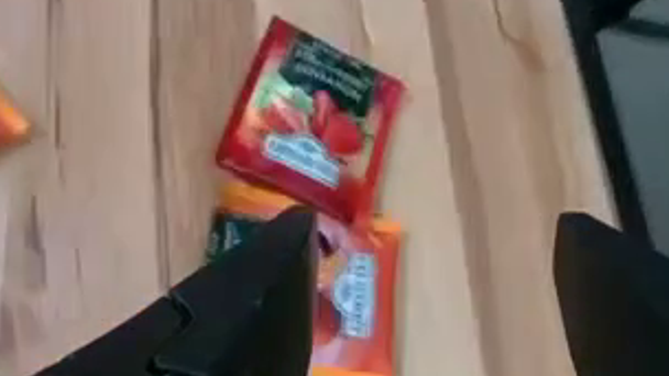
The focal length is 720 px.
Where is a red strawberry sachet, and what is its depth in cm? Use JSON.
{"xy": [302, 146], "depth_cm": 28.6}
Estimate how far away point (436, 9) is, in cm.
36.2
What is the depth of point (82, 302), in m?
0.231
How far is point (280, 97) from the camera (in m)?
0.293
